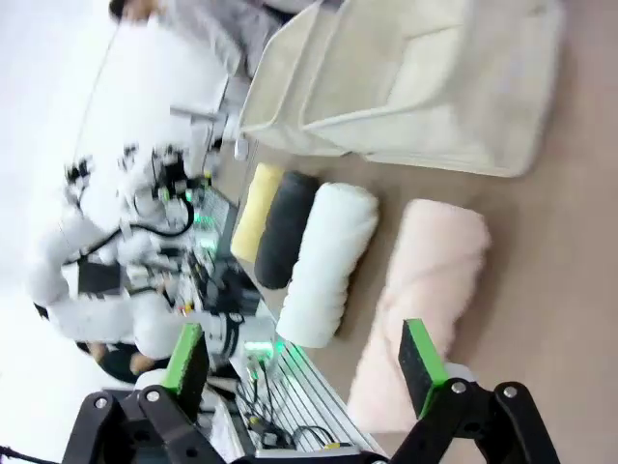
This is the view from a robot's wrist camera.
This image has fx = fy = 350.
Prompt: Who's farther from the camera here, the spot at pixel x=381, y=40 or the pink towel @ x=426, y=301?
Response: the spot at pixel x=381, y=40

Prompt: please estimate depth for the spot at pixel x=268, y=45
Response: 68.9 centimeters

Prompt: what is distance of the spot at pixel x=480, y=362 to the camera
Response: 27.1 centimeters

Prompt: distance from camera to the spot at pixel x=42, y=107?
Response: 332.6 centimeters

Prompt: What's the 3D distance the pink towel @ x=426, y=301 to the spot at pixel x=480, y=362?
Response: 8.2 centimeters

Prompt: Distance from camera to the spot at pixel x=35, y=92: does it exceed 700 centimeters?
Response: no

